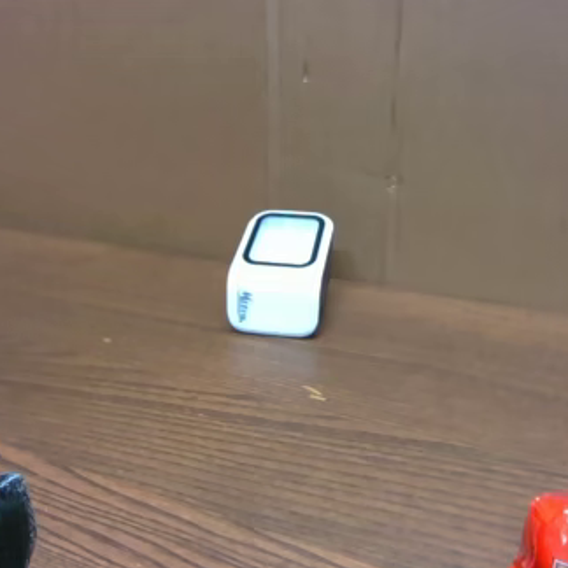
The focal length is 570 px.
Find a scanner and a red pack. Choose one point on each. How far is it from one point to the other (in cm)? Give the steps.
Scanner: at (281, 272), depth: about 53.4 cm
Red pack: at (560, 554), depth: about 24.9 cm
Offset across the image: about 19.2 cm
Depth offset = 53.4 - 24.9 = 28.5 cm
Straight-line distance = sqrt(offset across the image^2 + depth offset^2) = sqrt(19.2^2 + 28.5^2) = 34.4 cm
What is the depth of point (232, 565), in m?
0.310
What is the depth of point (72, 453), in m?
0.393
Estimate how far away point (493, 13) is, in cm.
52.1
